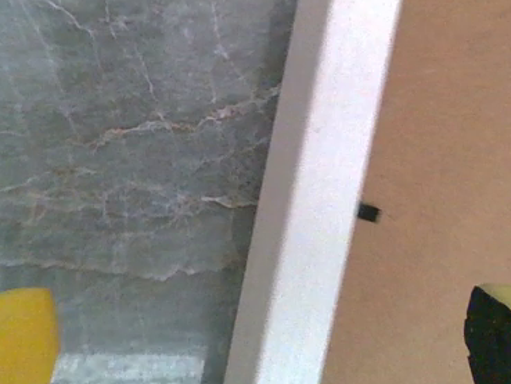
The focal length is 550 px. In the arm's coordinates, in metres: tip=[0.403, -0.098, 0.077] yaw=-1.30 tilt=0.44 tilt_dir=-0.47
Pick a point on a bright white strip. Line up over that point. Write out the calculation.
Bright white strip: pixel (81, 373)
Spot straight below the gripper: (195, 208)
Offset right in the image ≈ -0.033 m
Offset up in the image ≈ -0.046 m
Image right, in the arm's axes = (cos(yaw), sin(yaw)) = (cos(-1.30), sin(-1.30)) = (0.267, -0.964)
Image up, in the arm's axes = (-sin(yaw), cos(yaw)) = (0.964, 0.267)
Move = offset right * image right + offset up * image up = -0.033 * (0.267, -0.964) + (-0.046) * (0.964, 0.267) = (-0.053, 0.020) m
Target = tip + move = (0.403, -0.098) + (-0.053, 0.020) = (0.350, -0.078) m
Length of the move = sqrt((-0.053)^2 + 0.020^2) = 0.057 m
Lined up before moving (within 0.02 m)? 0.057 >= 0.02, so no
